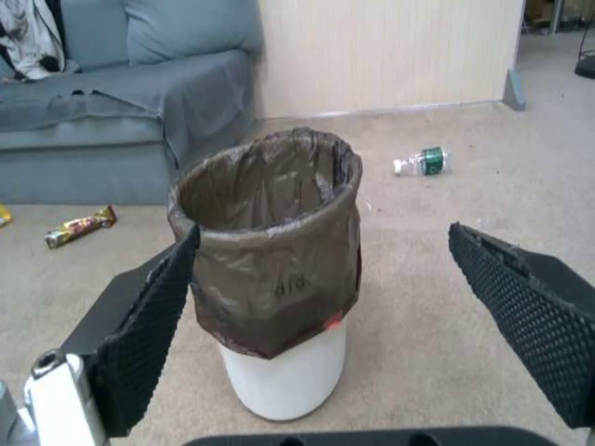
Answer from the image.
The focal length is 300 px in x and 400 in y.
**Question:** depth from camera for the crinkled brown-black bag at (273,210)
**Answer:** 0.532 m

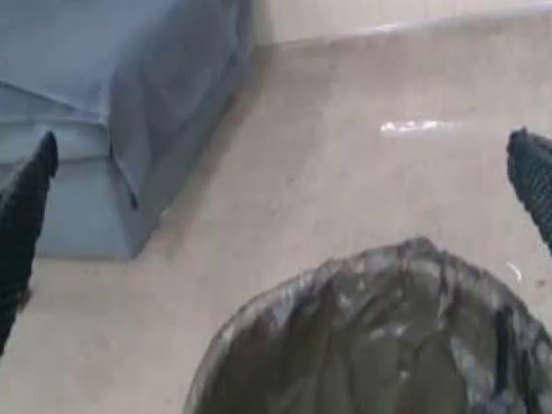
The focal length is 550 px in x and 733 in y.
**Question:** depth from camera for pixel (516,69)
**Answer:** 1.250 m

